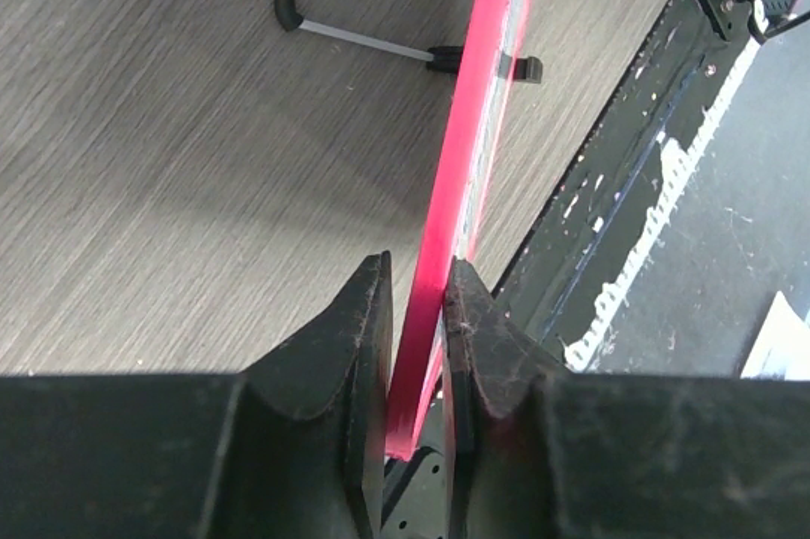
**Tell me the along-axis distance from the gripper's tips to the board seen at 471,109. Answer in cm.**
0.6cm.

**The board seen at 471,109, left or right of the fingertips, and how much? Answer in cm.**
1.2cm to the right.

